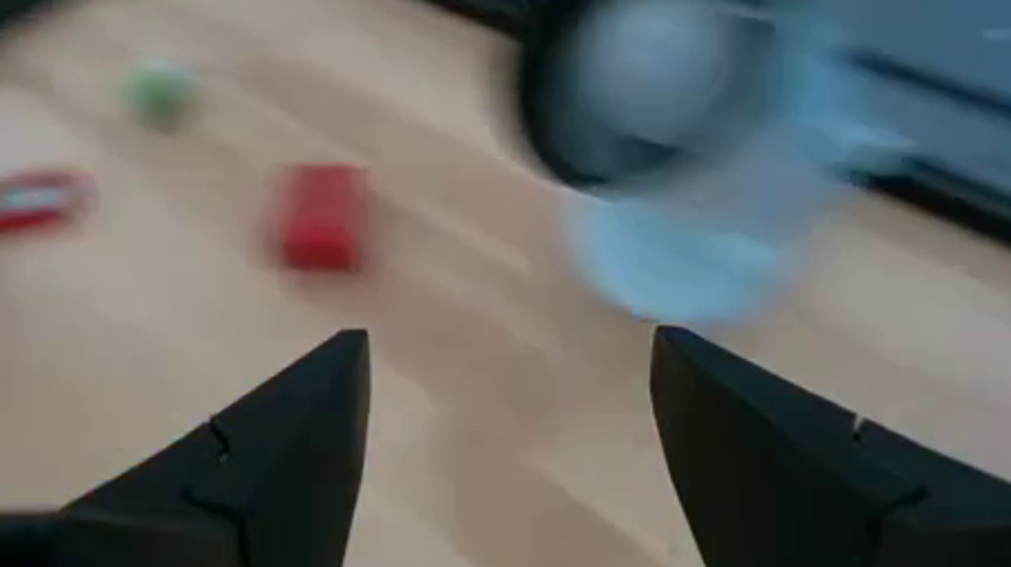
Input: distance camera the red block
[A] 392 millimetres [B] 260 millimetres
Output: A
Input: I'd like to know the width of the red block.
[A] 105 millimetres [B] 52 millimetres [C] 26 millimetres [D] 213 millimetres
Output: B
